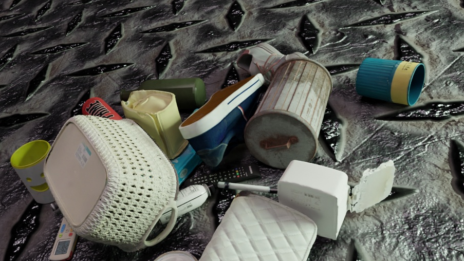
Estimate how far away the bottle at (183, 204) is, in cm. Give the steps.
Edge pixels: (159, 219), (210, 193)
Actual span ≈ 10.3 cm
Span in the image = √((210 - 159)² + (219 - 193)²) = 57 px
Focal length ≈ 470 px
Depth = focal length · actual span / span in the image = 470 · 10.3 / 57 = 84.9 cm
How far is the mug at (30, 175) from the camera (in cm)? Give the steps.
Edge pixels: (36, 140), (40, 203)
Actual span ≈ 13.0 cm
Span in the image = √((40 - 36)² + (203 - 140)²) = 63 px
Depth = focal length · actual span / span in the image = 470 · 13.0 / 63 = 97.0 cm
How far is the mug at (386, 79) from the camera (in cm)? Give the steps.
Edge pixels: (356, 76), (423, 85)
Actual span ≈ 13.6 cm
Span in the image = √((423 - 356)² + (85 - 76)²) = 68 px
Depth = focal length · actual span / span in the image = 470 · 13.6 / 68 = 94.0 cm
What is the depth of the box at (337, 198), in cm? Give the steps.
Edge pixels: (276, 187), (392, 187)
Actual span ≈ 17.6 cm
Span in the image = 392 - 276 = 116 px
Depth = focal length · actual span / span in the image = 470 · 17.6 / 116 = 71.3 cm
